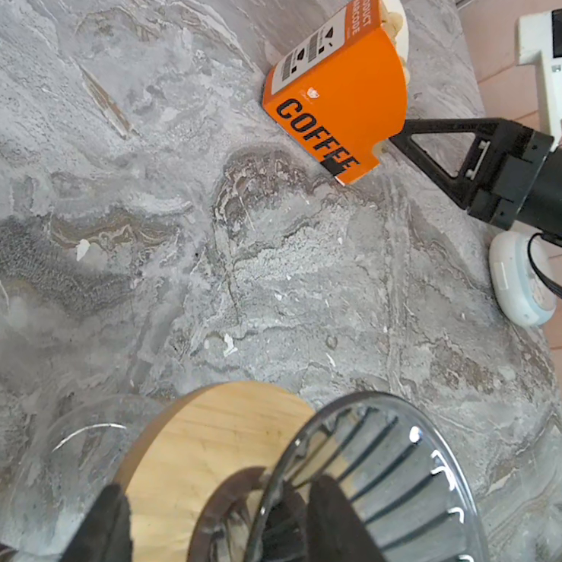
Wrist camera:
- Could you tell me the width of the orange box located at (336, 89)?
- Probably around 4.4 in.
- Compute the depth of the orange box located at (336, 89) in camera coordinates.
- 15.5 in.
